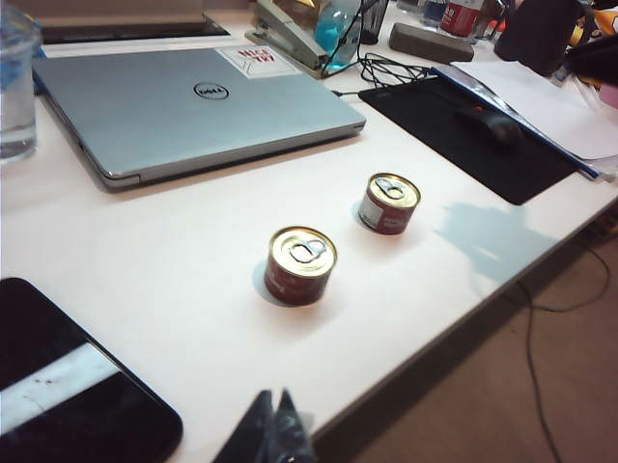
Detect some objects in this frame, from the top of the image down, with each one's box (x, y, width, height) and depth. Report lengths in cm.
1. clear bottle: [315, 0, 46, 68]; 67.4 cm
2. stapler: [244, 0, 84, 78]; 68.8 cm
3. clear drinking glass: [0, 0, 41, 163]; 33.6 cm
4. black mesh pen holder: [360, 0, 28, 44]; 82.9 cm
5. silver laptop: [34, 45, 331, 142]; 45.4 cm
6. white paper sheet: [453, 61, 165, 98]; 75.4 cm
7. black mouse pad: [359, 77, 217, 128]; 67.2 cm
8. black computer mouse: [455, 106, 68, 41]; 62.3 cm
9. small tin can: [358, 173, 63, 61]; 41.3 cm
10. small tin can: [265, 226, 72, 79]; 33.3 cm
11. black smartphone: [0, 278, 183, 185]; 25.0 cm

